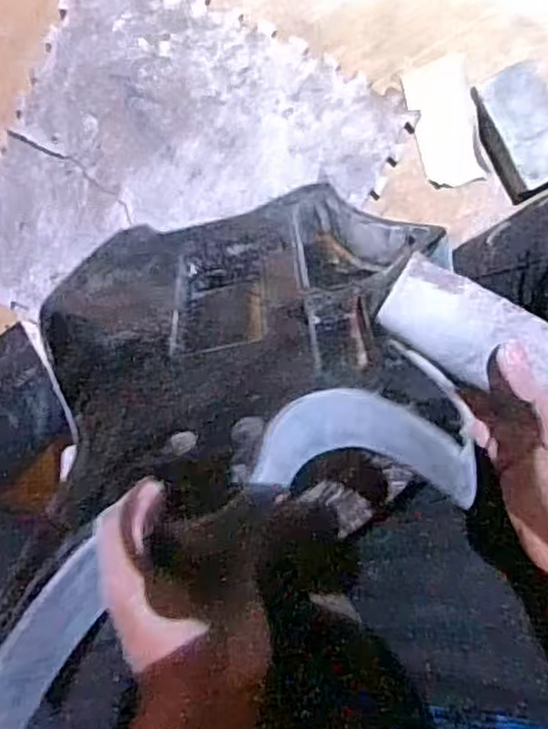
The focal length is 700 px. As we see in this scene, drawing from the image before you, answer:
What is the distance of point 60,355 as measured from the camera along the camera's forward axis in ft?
1.537

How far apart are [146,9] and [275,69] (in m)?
0.117

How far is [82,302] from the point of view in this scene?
0.493 metres

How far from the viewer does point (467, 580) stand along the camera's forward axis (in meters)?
0.472

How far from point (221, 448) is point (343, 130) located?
1.079ft

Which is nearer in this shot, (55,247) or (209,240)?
(209,240)

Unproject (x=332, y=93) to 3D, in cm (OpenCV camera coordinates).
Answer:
(4.7, -22.1, 57.1)

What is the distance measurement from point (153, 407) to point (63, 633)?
4.95 inches

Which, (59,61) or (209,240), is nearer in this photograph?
(209,240)

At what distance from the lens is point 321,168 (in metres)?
0.581

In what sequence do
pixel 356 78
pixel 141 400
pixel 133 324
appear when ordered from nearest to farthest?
pixel 141 400
pixel 133 324
pixel 356 78

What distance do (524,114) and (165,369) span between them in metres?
0.344

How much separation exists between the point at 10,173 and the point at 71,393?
0.847ft

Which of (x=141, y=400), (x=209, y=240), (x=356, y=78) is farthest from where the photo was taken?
(x=356, y=78)

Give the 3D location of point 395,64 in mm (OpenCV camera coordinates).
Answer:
(99, -245, 573)

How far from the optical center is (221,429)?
36.9cm

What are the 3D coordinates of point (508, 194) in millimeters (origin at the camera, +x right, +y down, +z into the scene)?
(193, -141, 585)

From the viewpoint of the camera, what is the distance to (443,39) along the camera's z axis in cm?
57.2

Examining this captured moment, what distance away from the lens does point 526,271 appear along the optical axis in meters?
0.517

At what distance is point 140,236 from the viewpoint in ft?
1.750

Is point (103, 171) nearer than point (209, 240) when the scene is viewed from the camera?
No

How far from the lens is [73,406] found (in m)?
0.432

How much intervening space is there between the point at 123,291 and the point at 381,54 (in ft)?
0.956
